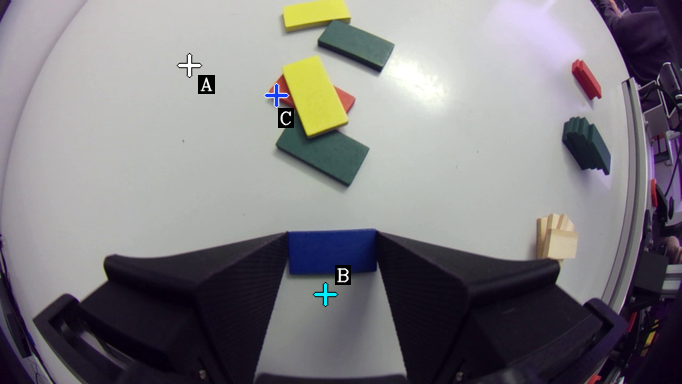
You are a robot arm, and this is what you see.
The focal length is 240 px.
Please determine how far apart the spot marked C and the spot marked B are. around 0.105 metres
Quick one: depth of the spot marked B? around 0.110 metres
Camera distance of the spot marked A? around 0.129 metres
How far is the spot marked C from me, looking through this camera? around 0.120 metres
